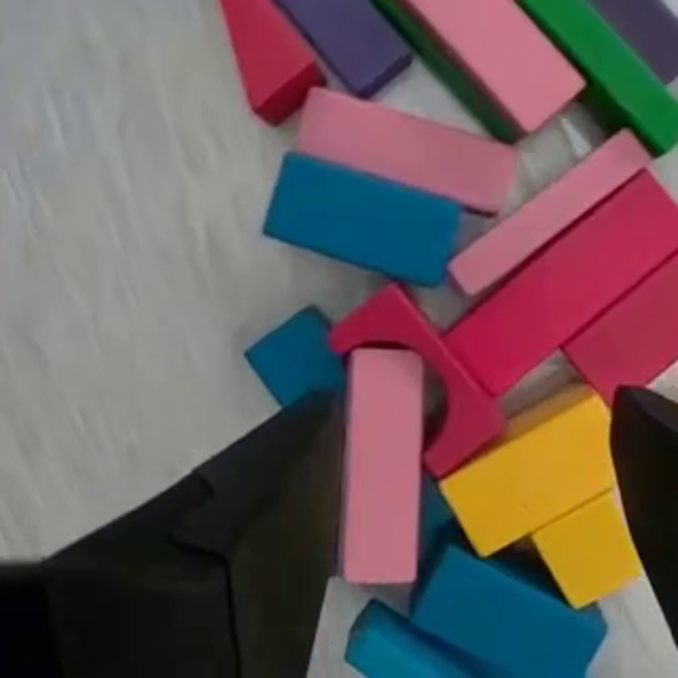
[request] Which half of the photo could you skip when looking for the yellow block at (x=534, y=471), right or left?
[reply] left
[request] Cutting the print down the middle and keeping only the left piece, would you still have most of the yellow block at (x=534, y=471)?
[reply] no
